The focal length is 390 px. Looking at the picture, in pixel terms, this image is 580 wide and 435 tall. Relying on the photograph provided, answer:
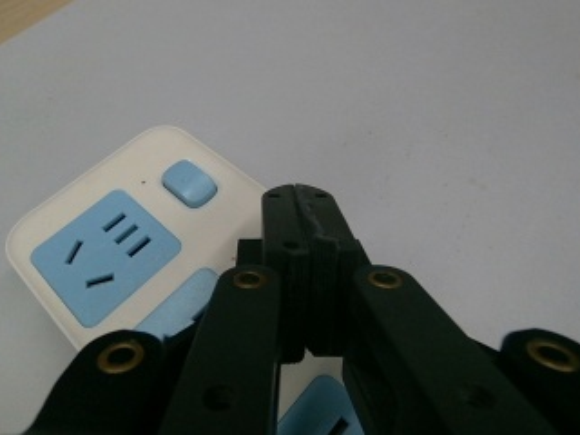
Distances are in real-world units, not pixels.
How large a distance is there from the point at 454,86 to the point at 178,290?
15.7 centimetres

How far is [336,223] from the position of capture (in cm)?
9.1

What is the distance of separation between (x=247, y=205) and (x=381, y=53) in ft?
0.413

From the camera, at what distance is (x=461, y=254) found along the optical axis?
14.1 centimetres

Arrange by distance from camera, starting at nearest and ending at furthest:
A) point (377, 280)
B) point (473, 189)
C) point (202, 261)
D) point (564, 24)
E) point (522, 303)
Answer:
point (377, 280) → point (202, 261) → point (522, 303) → point (473, 189) → point (564, 24)

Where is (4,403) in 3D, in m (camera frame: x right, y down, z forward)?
(-0.090, 0.058, 0.117)

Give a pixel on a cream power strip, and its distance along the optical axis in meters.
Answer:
(64, 225), 0.117 meters

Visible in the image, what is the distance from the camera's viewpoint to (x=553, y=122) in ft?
0.575

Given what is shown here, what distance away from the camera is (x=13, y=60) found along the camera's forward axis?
205 millimetres

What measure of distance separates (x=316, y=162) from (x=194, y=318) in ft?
0.283

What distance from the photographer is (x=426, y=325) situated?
64 mm

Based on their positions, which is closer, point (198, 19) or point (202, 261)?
point (202, 261)

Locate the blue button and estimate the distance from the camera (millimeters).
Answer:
(189, 183), 123 millimeters

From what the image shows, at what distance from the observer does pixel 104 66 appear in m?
0.200

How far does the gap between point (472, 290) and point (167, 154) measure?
11.2cm

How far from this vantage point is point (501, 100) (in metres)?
0.182

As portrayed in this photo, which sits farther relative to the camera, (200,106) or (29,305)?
(200,106)

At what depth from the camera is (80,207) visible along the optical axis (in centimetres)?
12.1

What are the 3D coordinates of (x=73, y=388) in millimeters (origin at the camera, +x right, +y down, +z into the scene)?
(-30, 23, 52)
